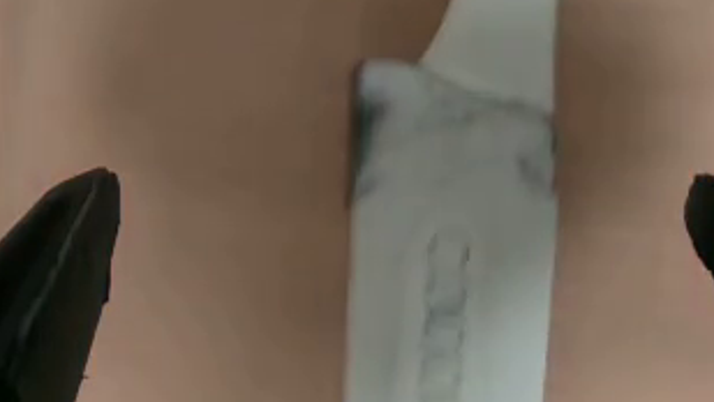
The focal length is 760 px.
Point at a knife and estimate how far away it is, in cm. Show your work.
Position in the image: (454, 283)
Opposite edges: (352, 199), (557, 210)
Apparent size = √((557 − 352)² + (210 − 199)²) = 205 px
True size ≈ 4.6 cm
Depth = focal length × true size ÷ apparent size = 760 × 4.6 ÷ 205 = 17.1 cm
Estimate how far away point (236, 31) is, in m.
0.180
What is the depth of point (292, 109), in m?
0.179
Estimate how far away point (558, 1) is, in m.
0.176
